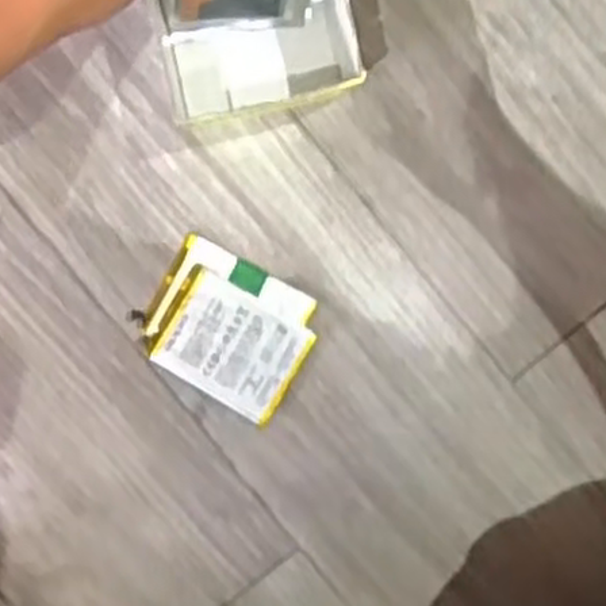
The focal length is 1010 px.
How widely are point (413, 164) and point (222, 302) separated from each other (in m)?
0.132

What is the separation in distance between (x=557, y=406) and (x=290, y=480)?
0.156 metres

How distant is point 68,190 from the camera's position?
562 millimetres

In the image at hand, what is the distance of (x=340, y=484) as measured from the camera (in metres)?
0.585

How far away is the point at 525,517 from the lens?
1.939 ft

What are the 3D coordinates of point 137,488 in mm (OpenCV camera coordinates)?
(-95, 106, 586)

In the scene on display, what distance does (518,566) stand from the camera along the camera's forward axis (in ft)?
1.946

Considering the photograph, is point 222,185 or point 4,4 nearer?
point 4,4

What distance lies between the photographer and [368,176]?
0.567 meters

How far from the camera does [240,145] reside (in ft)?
1.843

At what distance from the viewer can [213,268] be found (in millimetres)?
564

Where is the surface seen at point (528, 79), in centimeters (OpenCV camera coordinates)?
(12.5, -12.4, 56.1)

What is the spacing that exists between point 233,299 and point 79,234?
95mm

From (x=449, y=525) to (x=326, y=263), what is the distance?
0.542 feet

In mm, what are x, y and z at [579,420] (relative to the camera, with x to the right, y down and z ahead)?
(155, 65, 587)

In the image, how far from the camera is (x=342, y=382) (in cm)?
57.7

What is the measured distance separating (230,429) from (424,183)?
0.579ft

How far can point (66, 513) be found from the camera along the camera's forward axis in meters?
0.588

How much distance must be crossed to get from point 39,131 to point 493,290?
0.269 meters
